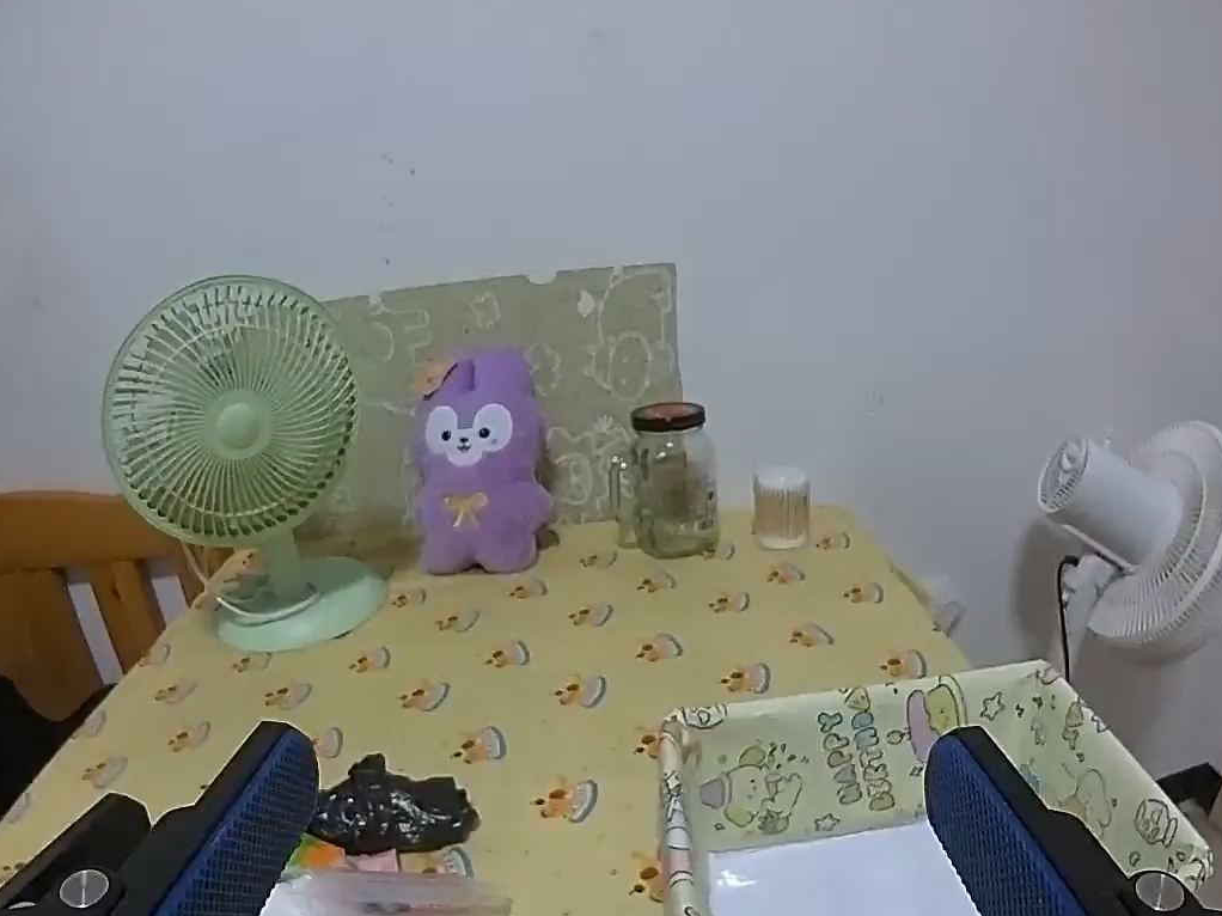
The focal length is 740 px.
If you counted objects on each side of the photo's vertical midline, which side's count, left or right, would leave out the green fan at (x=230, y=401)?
right
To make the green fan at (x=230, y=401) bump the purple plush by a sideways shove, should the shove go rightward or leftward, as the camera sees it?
rightward
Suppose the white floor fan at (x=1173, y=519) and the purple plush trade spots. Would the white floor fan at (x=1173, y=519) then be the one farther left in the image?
yes
